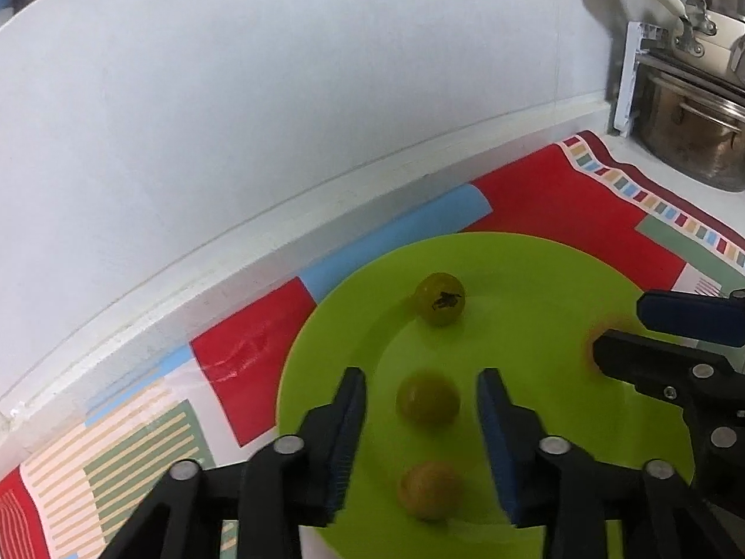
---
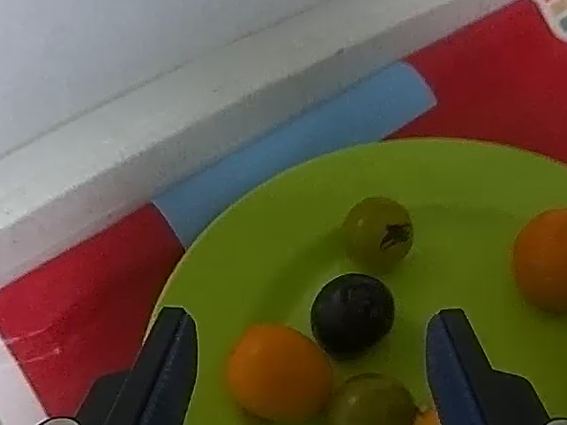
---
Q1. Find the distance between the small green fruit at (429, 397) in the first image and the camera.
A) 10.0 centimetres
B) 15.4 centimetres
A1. B) 15.4 centimetres

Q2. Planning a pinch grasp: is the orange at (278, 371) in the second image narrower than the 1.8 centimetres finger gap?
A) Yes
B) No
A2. B) No

